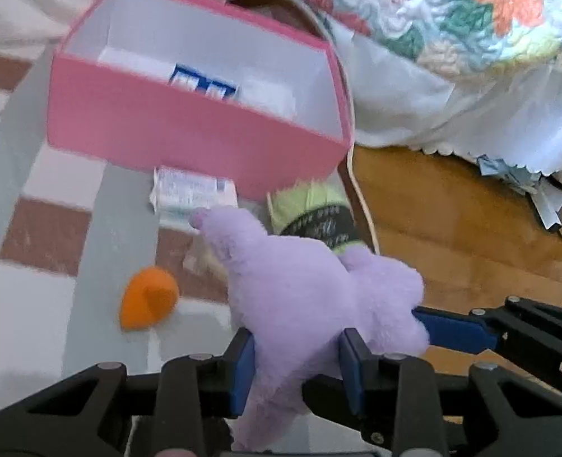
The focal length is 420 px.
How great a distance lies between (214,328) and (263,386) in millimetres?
203

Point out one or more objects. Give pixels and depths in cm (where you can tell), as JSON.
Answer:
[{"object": "open pink box", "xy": [191, 130], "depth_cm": 35.8}, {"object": "purple plush toy", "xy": [291, 287]}]

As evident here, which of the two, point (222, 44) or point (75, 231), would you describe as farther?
point (222, 44)

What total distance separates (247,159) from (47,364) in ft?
0.81

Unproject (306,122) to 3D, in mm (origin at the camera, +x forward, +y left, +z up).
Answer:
(509, -31, 132)

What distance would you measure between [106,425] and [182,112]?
309 mm

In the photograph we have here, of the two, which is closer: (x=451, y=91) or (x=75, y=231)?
(x=75, y=231)

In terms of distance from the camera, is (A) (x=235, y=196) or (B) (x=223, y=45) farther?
(B) (x=223, y=45)

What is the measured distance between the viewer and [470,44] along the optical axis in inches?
18.19

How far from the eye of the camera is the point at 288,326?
14.1 cm

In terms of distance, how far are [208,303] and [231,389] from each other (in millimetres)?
249

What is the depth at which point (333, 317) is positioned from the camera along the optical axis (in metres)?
0.14

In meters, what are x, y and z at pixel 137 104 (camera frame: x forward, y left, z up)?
(0.331, 0.122, 0.105)

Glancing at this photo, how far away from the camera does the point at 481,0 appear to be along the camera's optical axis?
0.42 metres

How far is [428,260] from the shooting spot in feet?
1.73

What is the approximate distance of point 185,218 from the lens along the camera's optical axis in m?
0.38

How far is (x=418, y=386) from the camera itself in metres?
0.09

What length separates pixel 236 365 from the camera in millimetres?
109
